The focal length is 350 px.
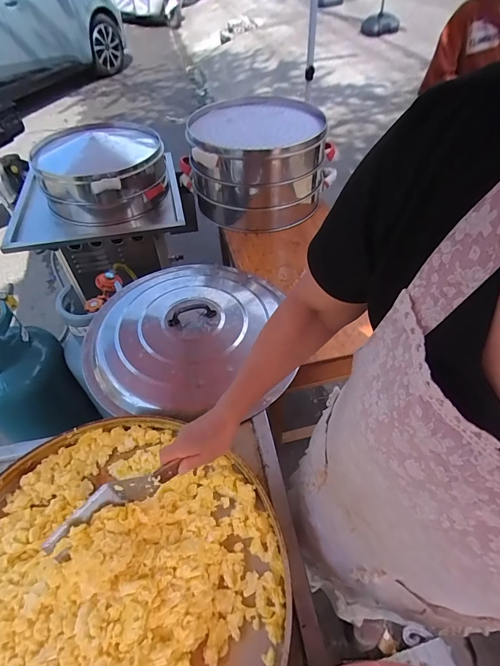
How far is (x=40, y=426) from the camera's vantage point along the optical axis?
1.163 m

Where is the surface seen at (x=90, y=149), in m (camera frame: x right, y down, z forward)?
(-0.556, -0.642, 1.230)

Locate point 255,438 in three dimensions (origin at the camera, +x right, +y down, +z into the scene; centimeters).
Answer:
(1.1, 22.5, 74.9)

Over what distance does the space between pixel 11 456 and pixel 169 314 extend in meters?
0.448

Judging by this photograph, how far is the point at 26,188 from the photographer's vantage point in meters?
1.357

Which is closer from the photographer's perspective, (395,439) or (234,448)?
(395,439)

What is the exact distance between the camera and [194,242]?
1.861 meters

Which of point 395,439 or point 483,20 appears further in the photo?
point 483,20

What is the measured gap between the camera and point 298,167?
1.063 metres

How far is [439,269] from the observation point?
0.219 metres

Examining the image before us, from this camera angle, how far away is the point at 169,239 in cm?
172.3

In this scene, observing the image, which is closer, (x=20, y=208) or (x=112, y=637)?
(x=112, y=637)

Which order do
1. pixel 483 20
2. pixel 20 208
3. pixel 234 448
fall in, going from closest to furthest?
pixel 234 448 < pixel 483 20 < pixel 20 208

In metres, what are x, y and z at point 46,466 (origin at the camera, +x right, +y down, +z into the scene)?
(-0.381, 0.248, 0.658)

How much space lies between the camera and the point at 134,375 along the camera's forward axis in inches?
32.85

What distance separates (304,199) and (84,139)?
80.3 cm

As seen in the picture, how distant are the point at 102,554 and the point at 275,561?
0.262 metres

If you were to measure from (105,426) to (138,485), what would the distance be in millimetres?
182

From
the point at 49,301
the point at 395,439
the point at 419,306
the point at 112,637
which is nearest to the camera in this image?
the point at 419,306

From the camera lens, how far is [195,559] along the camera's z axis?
0.529 meters

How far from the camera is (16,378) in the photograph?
3.465ft

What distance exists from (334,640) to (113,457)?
3.011 ft

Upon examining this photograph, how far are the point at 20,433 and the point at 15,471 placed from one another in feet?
1.976
